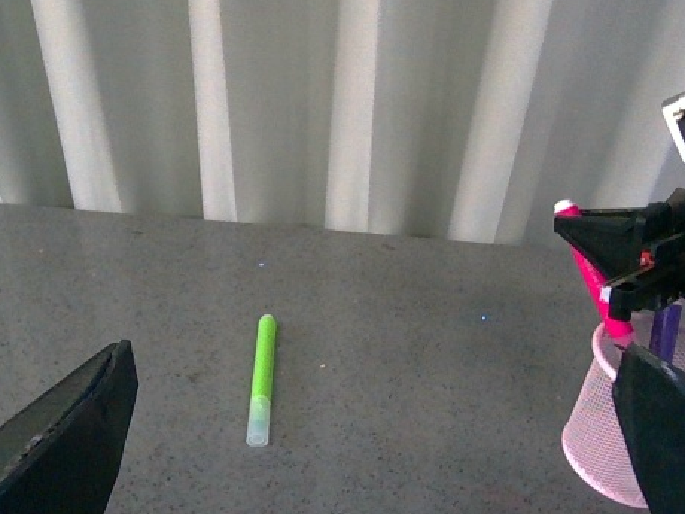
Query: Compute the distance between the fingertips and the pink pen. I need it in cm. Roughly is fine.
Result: about 30 cm
